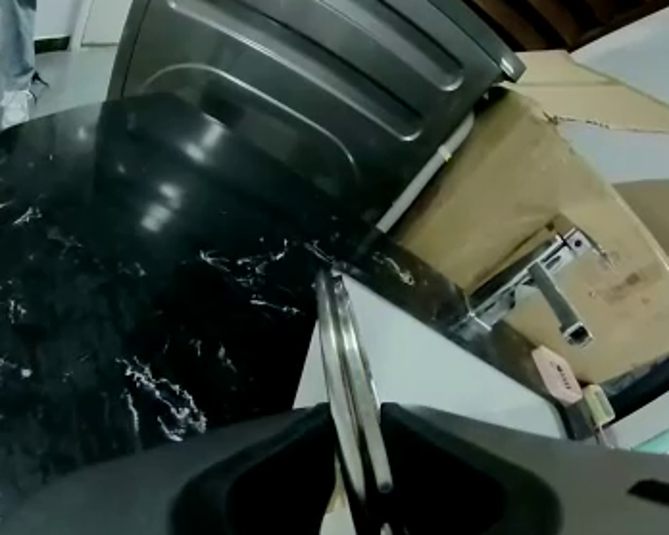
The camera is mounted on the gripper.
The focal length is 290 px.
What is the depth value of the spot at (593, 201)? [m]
0.269 m
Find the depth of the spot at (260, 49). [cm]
33.2 cm
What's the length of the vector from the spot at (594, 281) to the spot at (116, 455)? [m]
0.515 m
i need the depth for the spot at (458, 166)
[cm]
43.1 cm
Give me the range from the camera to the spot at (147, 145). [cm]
22.3 cm
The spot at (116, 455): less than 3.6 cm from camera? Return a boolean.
false
